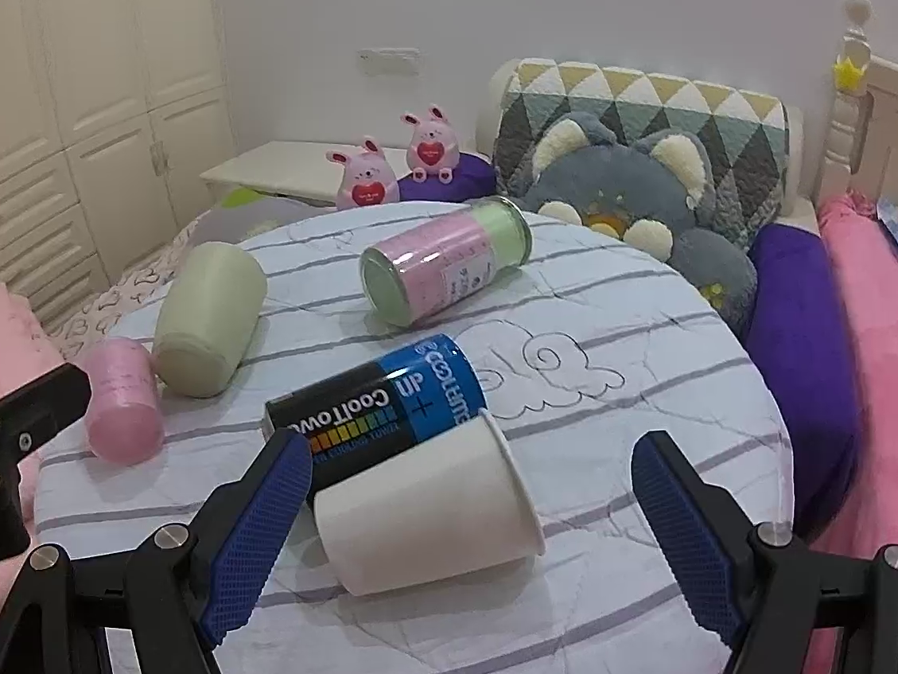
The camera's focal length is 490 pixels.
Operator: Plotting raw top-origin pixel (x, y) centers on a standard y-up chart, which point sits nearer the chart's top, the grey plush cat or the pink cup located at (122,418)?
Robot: the pink cup
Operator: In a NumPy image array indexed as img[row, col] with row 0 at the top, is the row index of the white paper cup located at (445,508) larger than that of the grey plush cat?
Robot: yes
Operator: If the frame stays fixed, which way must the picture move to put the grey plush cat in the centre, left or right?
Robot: left
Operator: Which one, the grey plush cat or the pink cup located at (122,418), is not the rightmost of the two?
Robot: the pink cup
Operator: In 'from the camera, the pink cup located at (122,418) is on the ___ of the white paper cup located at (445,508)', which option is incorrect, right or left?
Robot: right
